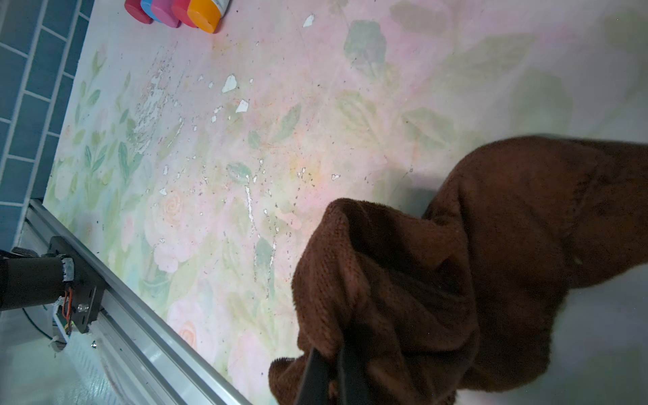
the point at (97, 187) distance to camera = 36.9 cm.
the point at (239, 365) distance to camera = 19.6 cm.
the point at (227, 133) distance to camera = 23.7 cm.
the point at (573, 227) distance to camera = 10.2 cm.
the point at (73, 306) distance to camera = 32.6 cm.
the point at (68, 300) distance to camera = 33.1 cm.
